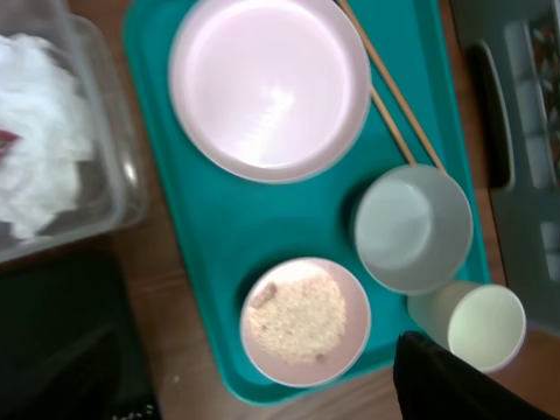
The estimated depth of point (x=377, y=215) from the camera is 16in.
The camera sees point (x=196, y=130) at a depth of 14in.
Between point (x=9, y=257) and point (x=379, y=365), the one that lies farther from the camera is point (x=379, y=365).
The depth of point (x=142, y=44) is 13in.
Seen from the camera, point (x=109, y=58) lies at a depth of 13in.
The camera is separated from point (x=53, y=282) by 13in.
